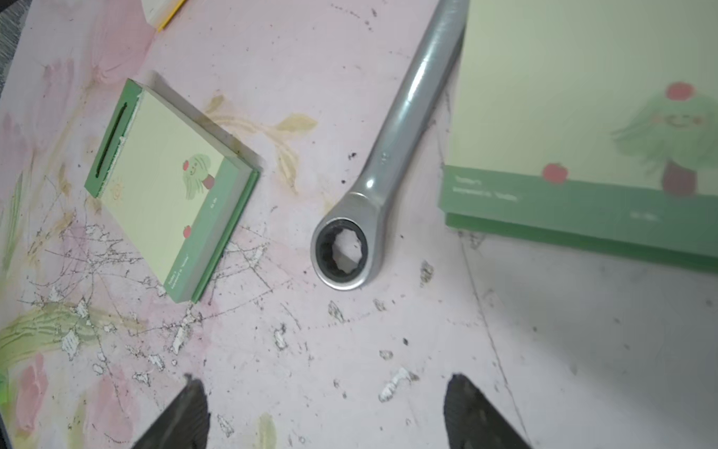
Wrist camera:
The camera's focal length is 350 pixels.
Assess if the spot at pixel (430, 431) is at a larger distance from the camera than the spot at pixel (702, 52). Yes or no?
Yes
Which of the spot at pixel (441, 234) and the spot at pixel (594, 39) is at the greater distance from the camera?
The spot at pixel (441, 234)
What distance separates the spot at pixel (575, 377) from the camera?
14.2 centimetres
